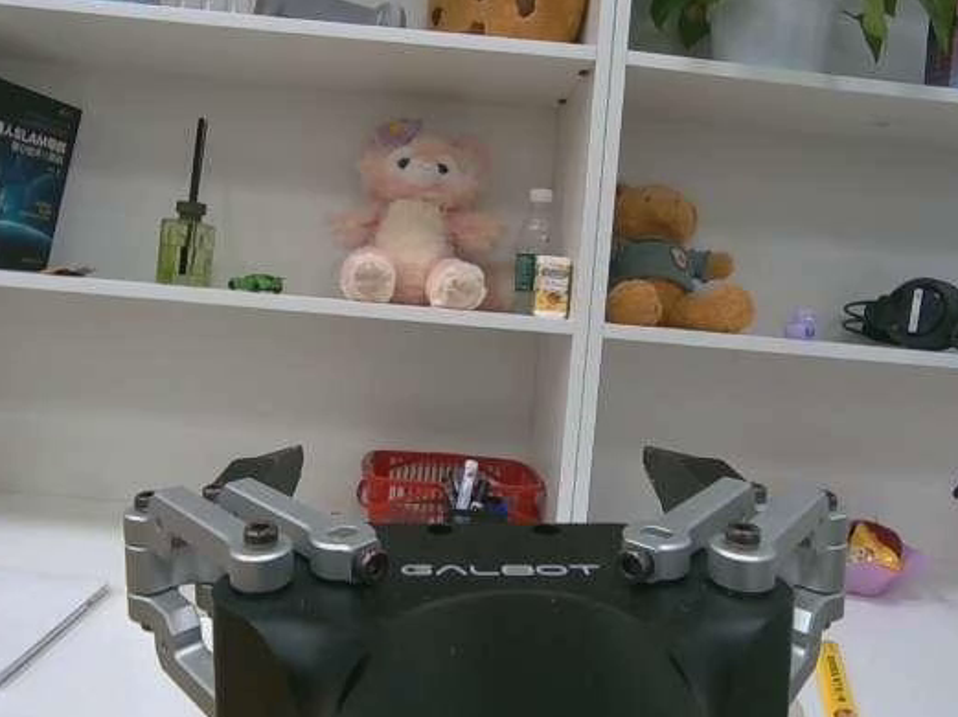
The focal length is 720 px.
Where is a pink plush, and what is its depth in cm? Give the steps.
Pixel: (418, 239)
Opposite edges: (364, 208), (496, 219)
Apparent size = √((496 − 364)² + (219 − 208)²) = 132 px
Actual size ≈ 18.6 cm
Distance = focal length × actual size ÷ apparent size = 720 × 18.6 ÷ 132 = 101.5 cm
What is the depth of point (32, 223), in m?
1.05
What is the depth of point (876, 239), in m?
1.16
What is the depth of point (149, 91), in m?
1.11
